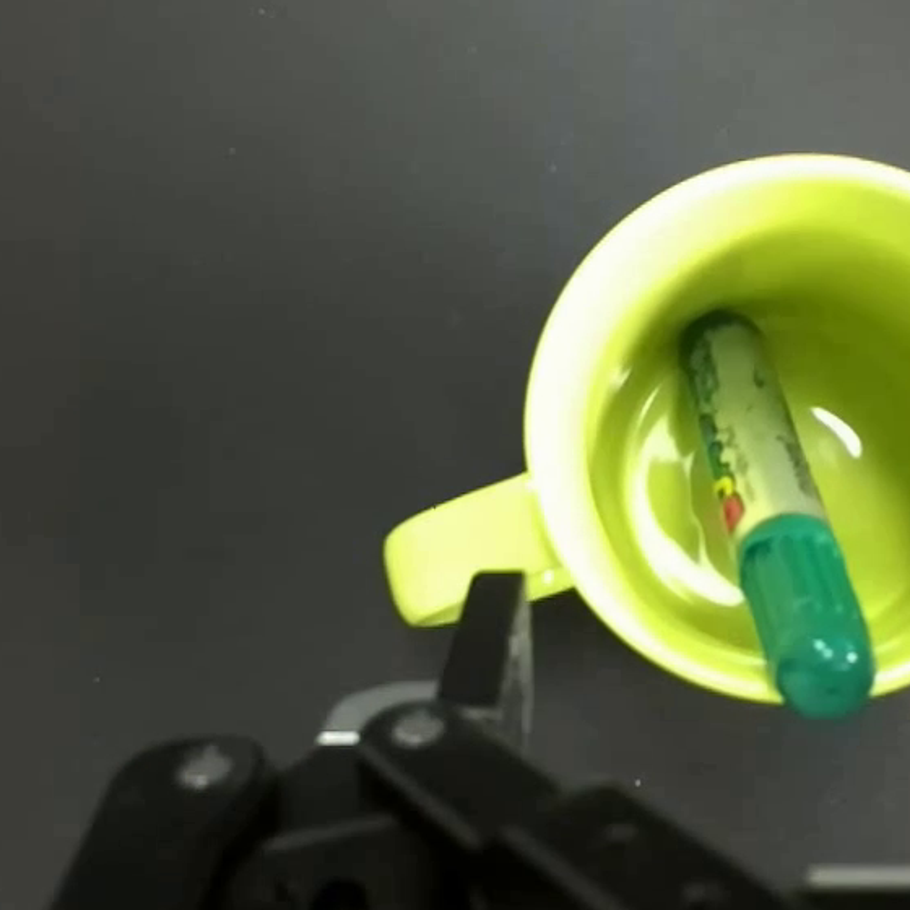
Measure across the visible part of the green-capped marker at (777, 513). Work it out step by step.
Physical span ~ 1.5 cm
Edge pixels: (729, 530), (820, 500)
Span in the image = sqrt((820 - 729)**2 + (530 - 500)**2) = 96 px
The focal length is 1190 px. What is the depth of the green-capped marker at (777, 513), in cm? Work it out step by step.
Distance = focal length * physical span / span in the image = 1190 * 1.5 / 96 = 18.6 cm
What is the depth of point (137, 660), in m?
0.290
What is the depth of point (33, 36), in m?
0.307
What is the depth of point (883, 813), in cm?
27.0
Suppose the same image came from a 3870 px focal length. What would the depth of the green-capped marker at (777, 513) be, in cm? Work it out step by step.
Distance = focal length * physical span / span in the image = 3870 * 1.5 / 96 = 60.5 cm
